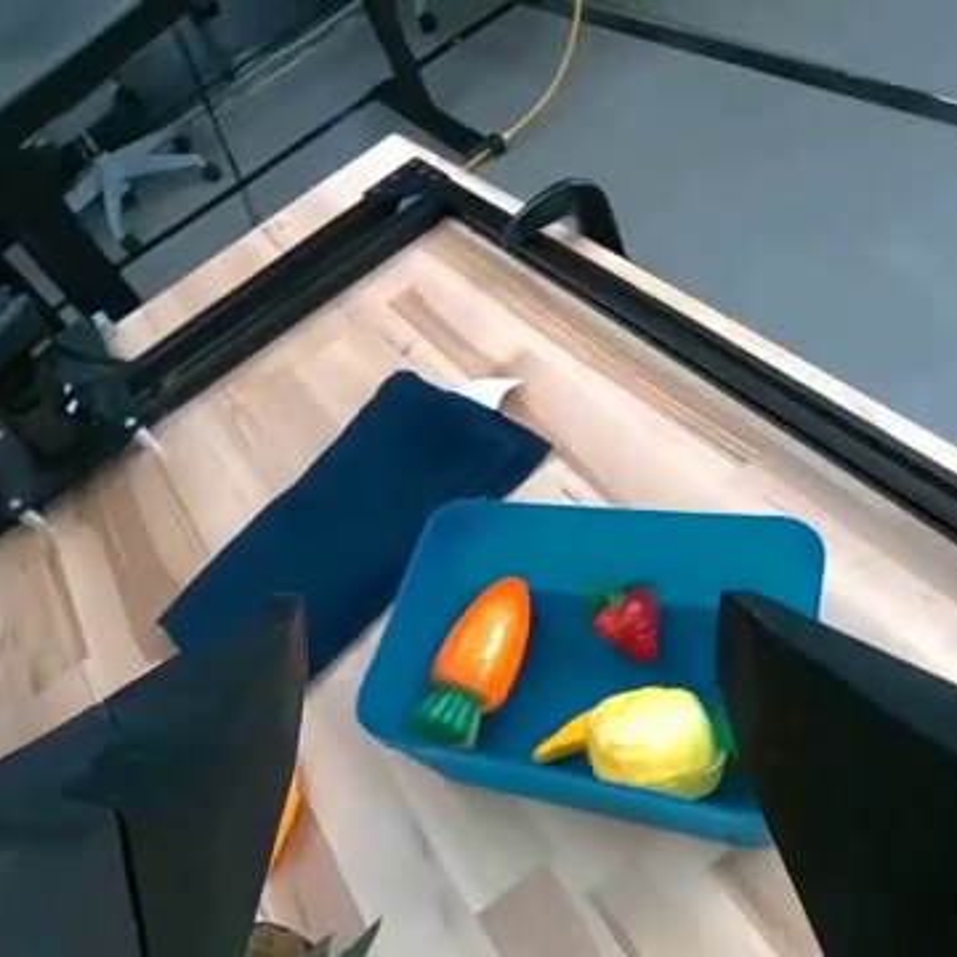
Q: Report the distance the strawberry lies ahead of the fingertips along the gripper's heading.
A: About 258 mm.
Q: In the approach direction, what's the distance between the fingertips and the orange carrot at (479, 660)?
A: About 258 mm.
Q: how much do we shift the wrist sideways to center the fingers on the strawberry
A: Right: 76 mm.
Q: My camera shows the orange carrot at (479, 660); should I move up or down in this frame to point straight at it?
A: Down.
